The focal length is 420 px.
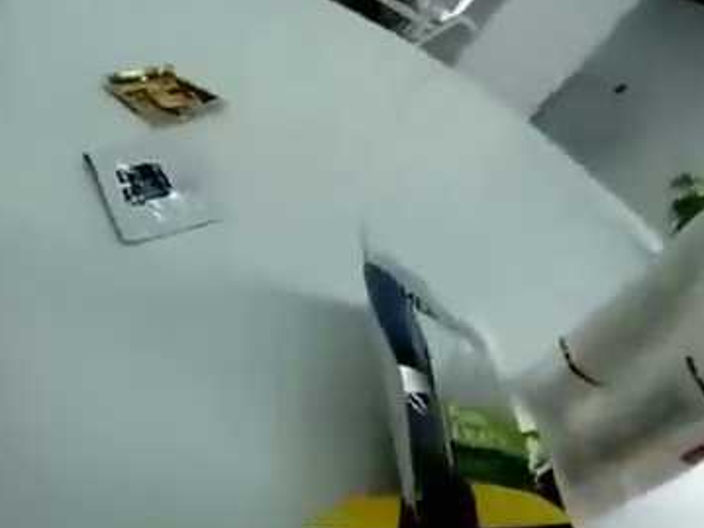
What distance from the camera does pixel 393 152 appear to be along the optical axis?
0.336 m

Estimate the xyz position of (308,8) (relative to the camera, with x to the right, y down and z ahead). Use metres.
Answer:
(-0.098, -0.451, 0.640)

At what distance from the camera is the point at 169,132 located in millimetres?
203

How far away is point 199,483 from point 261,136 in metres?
0.202

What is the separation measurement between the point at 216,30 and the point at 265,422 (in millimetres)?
377

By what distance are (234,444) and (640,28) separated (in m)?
4.016

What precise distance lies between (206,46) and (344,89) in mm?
146

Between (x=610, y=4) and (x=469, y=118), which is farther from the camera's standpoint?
(x=610, y=4)

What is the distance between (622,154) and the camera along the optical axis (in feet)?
8.172

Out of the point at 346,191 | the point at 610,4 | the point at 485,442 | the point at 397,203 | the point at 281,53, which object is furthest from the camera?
the point at 610,4

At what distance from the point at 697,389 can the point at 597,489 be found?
3.13 inches

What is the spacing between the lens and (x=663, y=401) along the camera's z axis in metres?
0.130

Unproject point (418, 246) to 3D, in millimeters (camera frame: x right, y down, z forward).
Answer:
(40, -11, 247)

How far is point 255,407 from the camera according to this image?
0.126 metres

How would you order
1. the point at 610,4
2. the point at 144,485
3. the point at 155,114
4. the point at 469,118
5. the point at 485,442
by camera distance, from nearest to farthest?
the point at 144,485, the point at 485,442, the point at 155,114, the point at 469,118, the point at 610,4

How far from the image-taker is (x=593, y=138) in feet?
9.084

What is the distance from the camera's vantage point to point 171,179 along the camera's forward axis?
0.180 metres

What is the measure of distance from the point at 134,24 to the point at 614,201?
126.6cm

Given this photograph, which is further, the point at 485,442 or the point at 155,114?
the point at 155,114

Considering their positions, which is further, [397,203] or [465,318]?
[397,203]

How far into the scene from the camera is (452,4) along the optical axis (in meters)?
4.124

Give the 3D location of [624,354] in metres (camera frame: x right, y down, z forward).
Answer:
(0.125, 0.041, 0.159)

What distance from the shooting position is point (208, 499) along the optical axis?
97 millimetres
